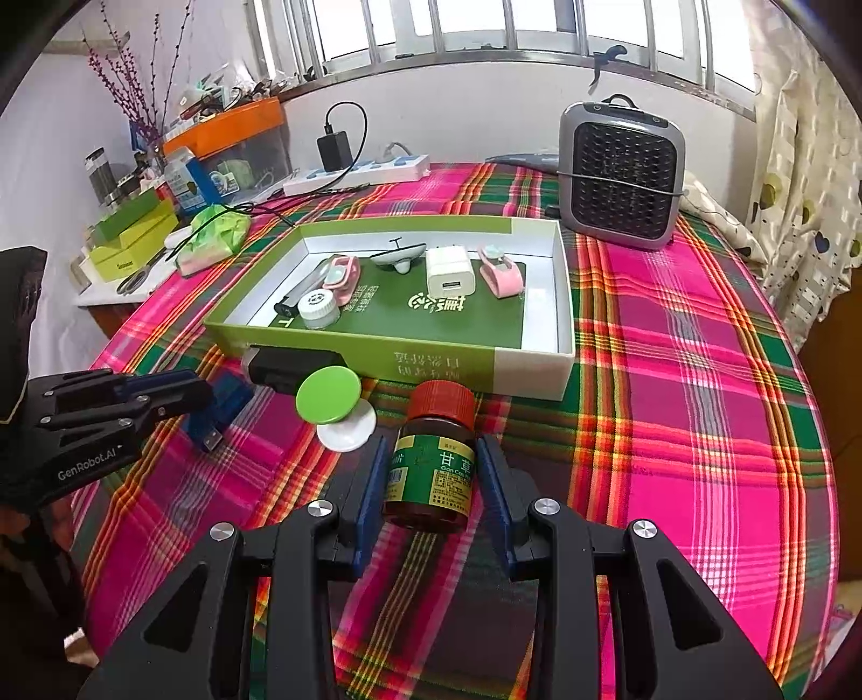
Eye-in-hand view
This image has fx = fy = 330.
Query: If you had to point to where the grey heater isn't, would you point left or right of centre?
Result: left
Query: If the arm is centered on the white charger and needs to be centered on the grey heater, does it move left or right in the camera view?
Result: right
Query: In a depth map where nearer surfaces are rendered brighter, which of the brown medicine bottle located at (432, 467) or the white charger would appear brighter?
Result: the brown medicine bottle
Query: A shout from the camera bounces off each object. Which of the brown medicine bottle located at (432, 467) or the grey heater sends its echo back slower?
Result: the grey heater
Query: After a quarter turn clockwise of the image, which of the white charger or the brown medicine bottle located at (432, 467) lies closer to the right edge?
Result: the white charger
